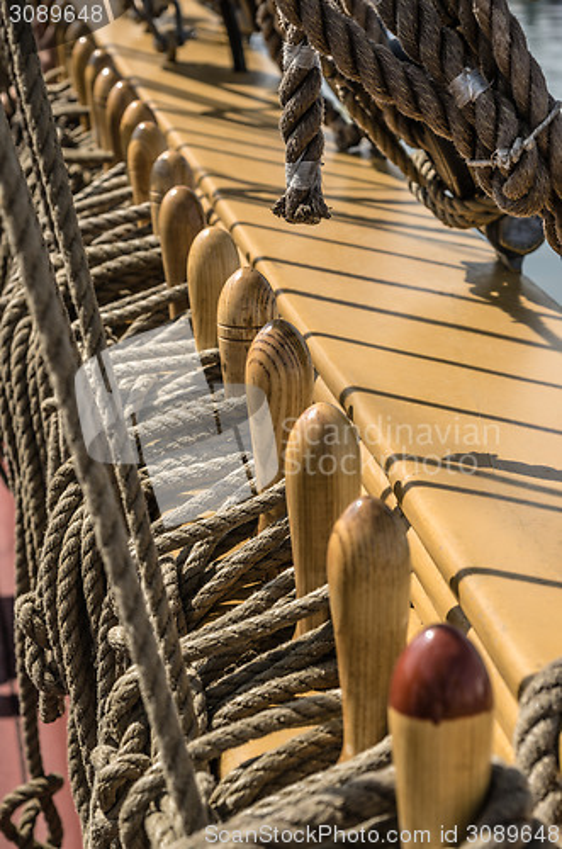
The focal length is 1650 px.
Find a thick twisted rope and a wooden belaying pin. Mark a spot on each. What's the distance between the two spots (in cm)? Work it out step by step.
Thick twisted rope: pixel (301, 133), depth ≈ 135.7 cm
Wooden belaying pin: pixel (369, 615), depth ≈ 103.4 cm
Gap across the image ≈ 36.1 cm
Depth gap = 135.7 - 103.4 = 32.3 cm
Distance = sqrt(gap across the image^2 + depth gap^2) = sqrt(36.1^2 + 32.3^2) = 48.4 cm
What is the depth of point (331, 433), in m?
1.105
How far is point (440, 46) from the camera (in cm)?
138.0
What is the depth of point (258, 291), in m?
1.382
